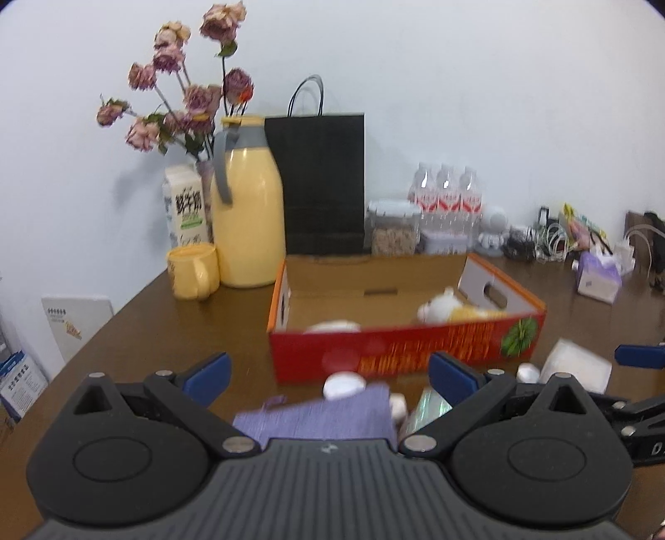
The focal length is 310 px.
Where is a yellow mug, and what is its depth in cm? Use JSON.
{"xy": [193, 272], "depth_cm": 48.8}
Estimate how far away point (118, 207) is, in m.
0.741
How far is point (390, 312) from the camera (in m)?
0.470
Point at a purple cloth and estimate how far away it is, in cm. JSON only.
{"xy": [320, 416], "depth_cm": 23.9}
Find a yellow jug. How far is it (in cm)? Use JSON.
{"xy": [247, 220], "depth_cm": 52.0}
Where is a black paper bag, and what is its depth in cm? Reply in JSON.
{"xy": [320, 183], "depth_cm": 63.8}
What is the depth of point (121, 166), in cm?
70.0
